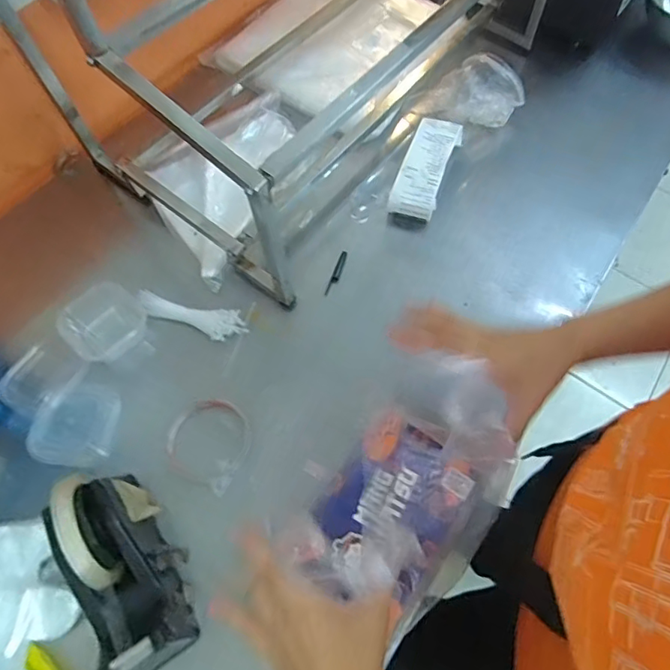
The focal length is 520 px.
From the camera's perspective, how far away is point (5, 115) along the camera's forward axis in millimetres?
614

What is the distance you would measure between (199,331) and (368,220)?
255 mm

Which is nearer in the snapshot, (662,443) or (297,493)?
(662,443)

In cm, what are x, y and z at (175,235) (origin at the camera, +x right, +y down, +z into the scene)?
(-19.0, -12.6, 64.7)

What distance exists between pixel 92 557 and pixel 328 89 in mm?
611

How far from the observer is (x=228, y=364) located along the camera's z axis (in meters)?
0.587

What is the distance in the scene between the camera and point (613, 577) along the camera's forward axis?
280 mm

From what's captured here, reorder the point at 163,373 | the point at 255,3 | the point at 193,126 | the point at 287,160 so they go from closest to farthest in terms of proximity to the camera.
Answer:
the point at 193,126
the point at 287,160
the point at 163,373
the point at 255,3

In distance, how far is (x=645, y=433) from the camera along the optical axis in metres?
0.303

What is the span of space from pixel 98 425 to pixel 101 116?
402 mm

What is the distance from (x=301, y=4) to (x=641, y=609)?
0.900 meters

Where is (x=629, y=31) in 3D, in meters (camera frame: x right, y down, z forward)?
(0.463, -0.475, 0.720)

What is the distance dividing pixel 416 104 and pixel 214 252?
36.1 cm

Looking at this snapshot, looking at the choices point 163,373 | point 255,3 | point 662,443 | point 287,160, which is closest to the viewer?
point 662,443

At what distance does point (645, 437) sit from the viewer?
30.1 centimetres

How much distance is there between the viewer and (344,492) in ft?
1.614

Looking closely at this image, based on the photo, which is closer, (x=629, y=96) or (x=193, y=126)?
(x=193, y=126)

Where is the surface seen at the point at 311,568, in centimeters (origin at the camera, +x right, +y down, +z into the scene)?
(-1.5, 19.0, 46.4)

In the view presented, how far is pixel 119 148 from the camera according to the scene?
28.76 inches

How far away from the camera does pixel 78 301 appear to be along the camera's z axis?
59.3cm

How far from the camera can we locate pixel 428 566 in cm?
46.4

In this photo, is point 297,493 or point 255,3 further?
point 255,3

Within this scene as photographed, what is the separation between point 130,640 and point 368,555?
188mm
